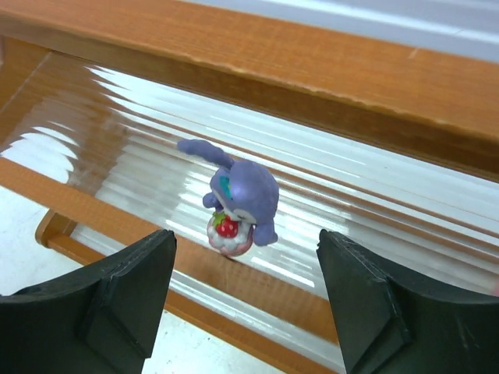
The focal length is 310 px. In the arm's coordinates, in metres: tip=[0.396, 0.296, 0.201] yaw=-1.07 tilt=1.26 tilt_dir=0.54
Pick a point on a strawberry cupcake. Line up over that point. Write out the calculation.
Strawberry cupcake: at (231, 237)
Going straight down, the gripper lands at: (246, 233)
Error right in the image: about -0.009 m
Error up in the image: about -0.002 m
Image right, in the arm's axes = (cos(yaw), sin(yaw)) = (cos(-1.07), sin(-1.07)) = (0.480, -0.877)
Image up, in the arm's axes = (-sin(yaw), cos(yaw)) = (0.877, 0.480)
Move = error right * image right + error up * image up = -0.009 * (0.480, -0.877) + (-0.002) * (0.877, 0.480) = (-0.006, 0.007) m
Goal = tip + move = (0.396, 0.296) + (-0.006, 0.007) = (0.390, 0.303) m
Distance to move = sqrt((-0.006)^2 + 0.007^2) = 0.009 m
Lined up before the move (within 0.02 m)? 0.009 < 0.02, so yes
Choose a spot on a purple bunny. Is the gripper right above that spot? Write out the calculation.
Purple bunny: at (245, 188)
Going straight down, the gripper lands at: (246, 233)
Error right in the image: about 0.002 m
Error up in the image: about 0.014 m
Image right, in the arm's axes = (cos(yaw), sin(yaw)) = (cos(-1.07), sin(-1.07)) = (0.480, -0.877)
Image up, in the arm's axes = (-sin(yaw), cos(yaw)) = (0.877, 0.480)
Move = error right * image right + error up * image up = 0.002 * (0.480, -0.877) + 0.014 * (0.877, 0.480) = (0.013, 0.005) m
Goal = tip + move = (0.396, 0.296) + (0.013, 0.005) = (0.409, 0.301) m
Distance to move = sqrt(0.013^2 + 0.005^2) = 0.014 m
Lined up (within 0.02 m)? 0.014 < 0.02, so yes
